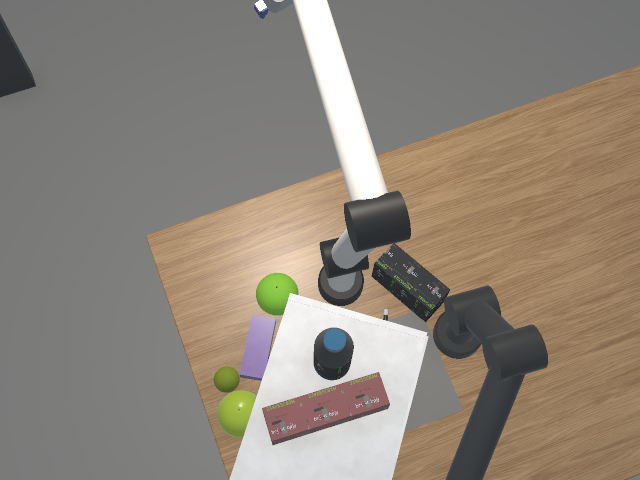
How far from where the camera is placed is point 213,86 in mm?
2708

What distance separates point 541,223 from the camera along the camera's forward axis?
1.731 m

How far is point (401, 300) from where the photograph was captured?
1654mm

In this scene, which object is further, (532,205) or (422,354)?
(532,205)

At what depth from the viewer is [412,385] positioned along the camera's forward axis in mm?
1268

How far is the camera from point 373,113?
2682 mm

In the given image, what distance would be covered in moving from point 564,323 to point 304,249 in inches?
20.66

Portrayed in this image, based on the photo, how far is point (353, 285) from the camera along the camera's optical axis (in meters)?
1.637

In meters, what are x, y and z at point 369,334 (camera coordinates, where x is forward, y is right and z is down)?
(1.295, 0.075, 0.143)

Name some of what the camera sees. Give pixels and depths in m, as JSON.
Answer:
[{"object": "ball", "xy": [226, 379], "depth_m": 1.553}, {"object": "bottle", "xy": [333, 353], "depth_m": 1.171}]

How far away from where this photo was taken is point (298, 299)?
1314mm

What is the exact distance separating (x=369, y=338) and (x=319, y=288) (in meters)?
0.366

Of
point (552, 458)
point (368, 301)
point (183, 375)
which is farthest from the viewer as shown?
point (183, 375)

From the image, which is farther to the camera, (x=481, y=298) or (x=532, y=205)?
(x=532, y=205)

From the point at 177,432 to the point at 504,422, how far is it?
3.948 ft

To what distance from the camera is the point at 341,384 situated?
1.229 m

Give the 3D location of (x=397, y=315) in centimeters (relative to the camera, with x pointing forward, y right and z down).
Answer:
(165.3, 15.0, 14.6)

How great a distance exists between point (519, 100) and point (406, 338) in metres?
1.613
